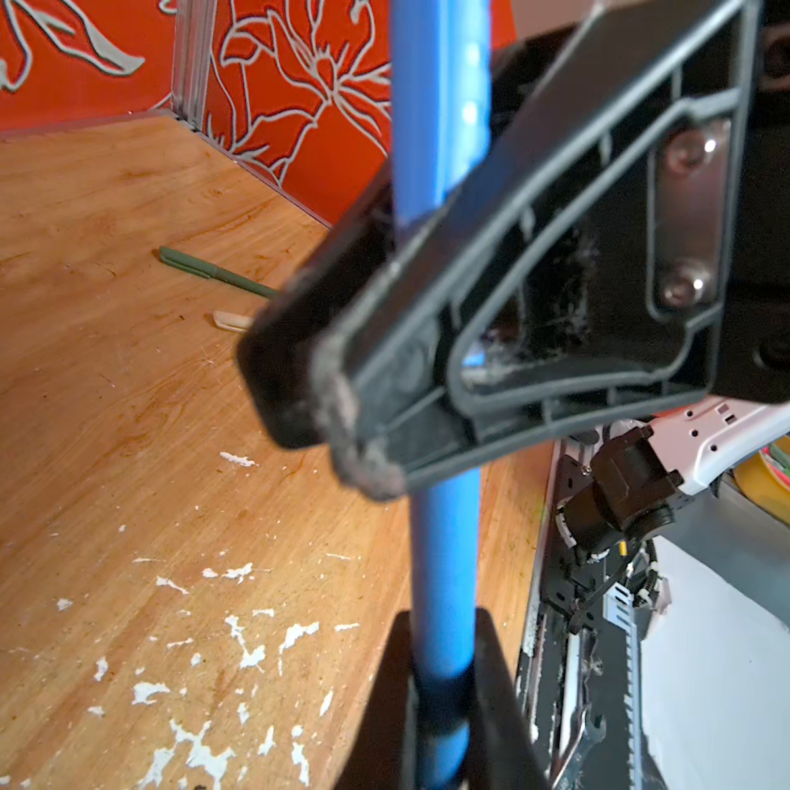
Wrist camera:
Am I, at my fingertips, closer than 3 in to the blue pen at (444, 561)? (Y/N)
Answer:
Y
